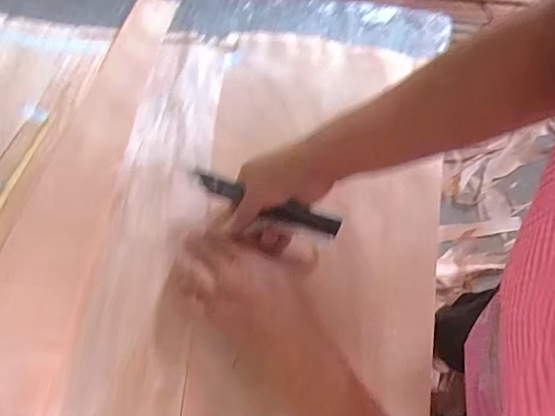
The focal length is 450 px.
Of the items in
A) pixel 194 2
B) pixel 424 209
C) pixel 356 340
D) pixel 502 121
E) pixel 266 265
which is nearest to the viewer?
pixel 502 121

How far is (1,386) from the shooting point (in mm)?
400

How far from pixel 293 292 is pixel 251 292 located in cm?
3.6

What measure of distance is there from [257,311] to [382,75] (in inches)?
12.52

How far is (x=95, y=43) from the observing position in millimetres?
564

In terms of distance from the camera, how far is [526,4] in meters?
1.28

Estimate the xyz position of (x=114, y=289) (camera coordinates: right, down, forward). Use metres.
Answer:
(-0.159, 0.080, 0.439)

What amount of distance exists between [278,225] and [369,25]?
0.31m

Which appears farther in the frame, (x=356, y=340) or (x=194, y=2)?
(x=194, y=2)

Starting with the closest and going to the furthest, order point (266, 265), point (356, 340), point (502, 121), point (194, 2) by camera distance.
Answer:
point (502, 121) → point (266, 265) → point (356, 340) → point (194, 2)

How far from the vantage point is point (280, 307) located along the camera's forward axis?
0.38 m

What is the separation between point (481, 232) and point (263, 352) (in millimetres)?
1129

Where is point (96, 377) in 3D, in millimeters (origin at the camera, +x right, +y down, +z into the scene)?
(-164, 153, 408)

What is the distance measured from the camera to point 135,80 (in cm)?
53.1

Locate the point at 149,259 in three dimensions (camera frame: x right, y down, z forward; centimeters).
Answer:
(-12.9, 5.2, 45.5)

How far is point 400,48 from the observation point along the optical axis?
55.7cm

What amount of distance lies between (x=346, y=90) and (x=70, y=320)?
1.247 ft

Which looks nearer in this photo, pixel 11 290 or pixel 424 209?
pixel 11 290

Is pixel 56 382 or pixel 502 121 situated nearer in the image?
pixel 502 121

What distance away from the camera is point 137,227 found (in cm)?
46.7

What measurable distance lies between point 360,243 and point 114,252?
25.1 cm

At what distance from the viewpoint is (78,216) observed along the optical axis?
0.47 meters

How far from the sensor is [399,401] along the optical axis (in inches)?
16.43
